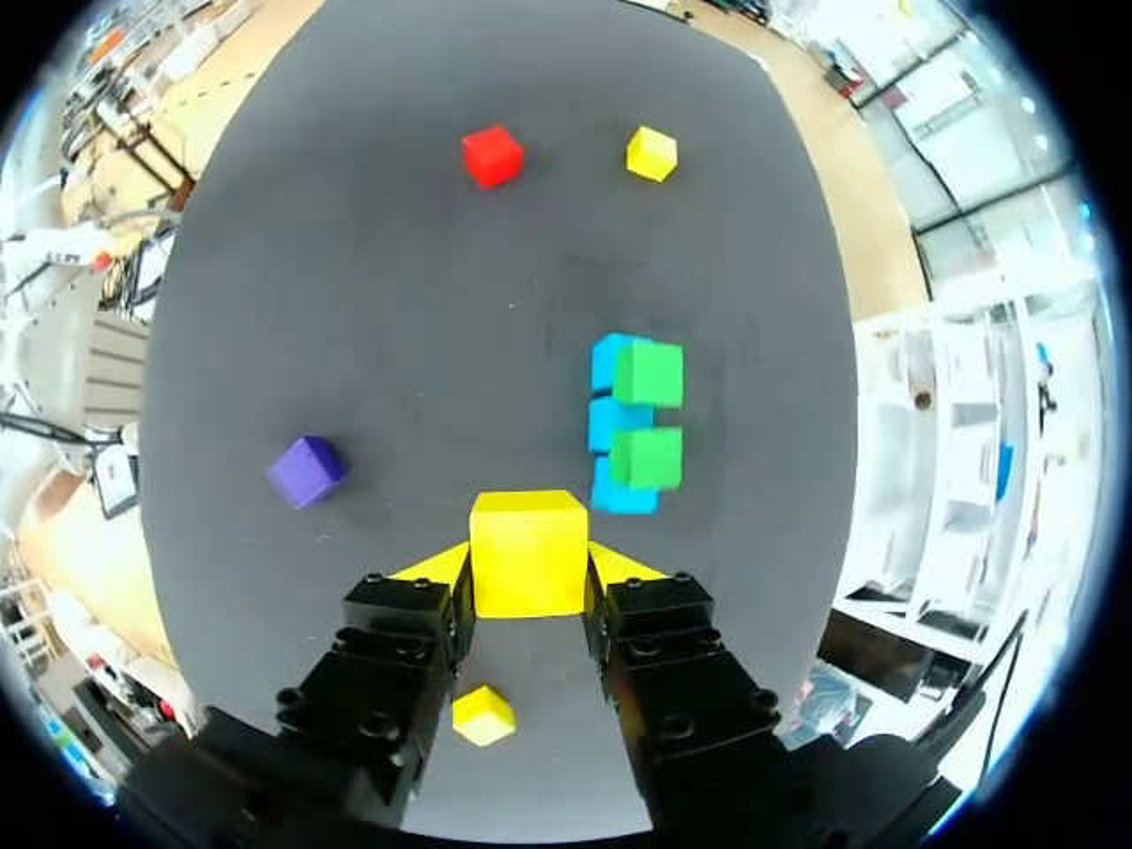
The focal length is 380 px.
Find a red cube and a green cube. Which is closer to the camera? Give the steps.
Red cube: at (492, 154), depth ≈ 19.9 cm
Green cube: at (646, 458), depth ≈ 17.2 cm
Comparison: 17.2 < 19.9
Answer: green cube
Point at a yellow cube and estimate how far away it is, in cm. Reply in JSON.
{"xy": [650, 154], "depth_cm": 22.7}
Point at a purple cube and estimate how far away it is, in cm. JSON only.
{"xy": [305, 476], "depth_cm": 17.0}
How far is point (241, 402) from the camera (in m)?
0.19
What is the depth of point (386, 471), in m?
0.21
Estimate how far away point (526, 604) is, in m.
0.10
